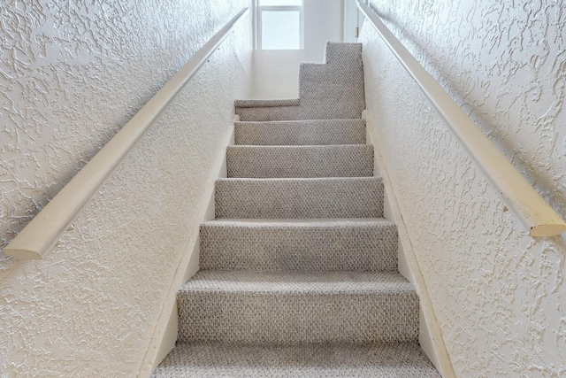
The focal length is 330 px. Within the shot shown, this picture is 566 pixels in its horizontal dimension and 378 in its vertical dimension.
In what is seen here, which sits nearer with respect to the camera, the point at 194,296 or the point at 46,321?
the point at 46,321

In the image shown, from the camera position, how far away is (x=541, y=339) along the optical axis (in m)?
0.56

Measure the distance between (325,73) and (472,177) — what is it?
5.56ft

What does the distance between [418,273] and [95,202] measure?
3.12 ft

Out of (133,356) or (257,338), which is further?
(257,338)

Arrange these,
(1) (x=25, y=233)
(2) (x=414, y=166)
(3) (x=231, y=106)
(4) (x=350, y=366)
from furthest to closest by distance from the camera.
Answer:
(3) (x=231, y=106) > (2) (x=414, y=166) > (4) (x=350, y=366) > (1) (x=25, y=233)

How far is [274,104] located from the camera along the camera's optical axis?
2.17 meters

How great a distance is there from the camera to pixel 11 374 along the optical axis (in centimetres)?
49

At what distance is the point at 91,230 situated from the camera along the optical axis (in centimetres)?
66

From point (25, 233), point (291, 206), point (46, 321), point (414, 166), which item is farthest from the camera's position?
point (291, 206)

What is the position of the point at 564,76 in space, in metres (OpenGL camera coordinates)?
(0.43, 0.17, -0.50)

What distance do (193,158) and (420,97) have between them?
2.76 ft

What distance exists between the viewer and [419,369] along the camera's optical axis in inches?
35.6

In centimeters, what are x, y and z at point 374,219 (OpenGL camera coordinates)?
(39, -13, -140)

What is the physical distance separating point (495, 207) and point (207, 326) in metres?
0.88

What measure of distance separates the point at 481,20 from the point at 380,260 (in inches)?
33.2

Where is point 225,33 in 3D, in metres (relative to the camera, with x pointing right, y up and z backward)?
(-0.26, 0.71, -1.50)

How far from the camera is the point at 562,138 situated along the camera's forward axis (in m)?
0.50

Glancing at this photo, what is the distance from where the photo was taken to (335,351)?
100cm

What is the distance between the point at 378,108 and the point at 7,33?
1.55 metres

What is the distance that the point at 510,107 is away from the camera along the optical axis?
0.62 m

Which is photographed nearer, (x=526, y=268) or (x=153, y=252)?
(x=526, y=268)

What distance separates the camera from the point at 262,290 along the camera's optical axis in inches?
42.2
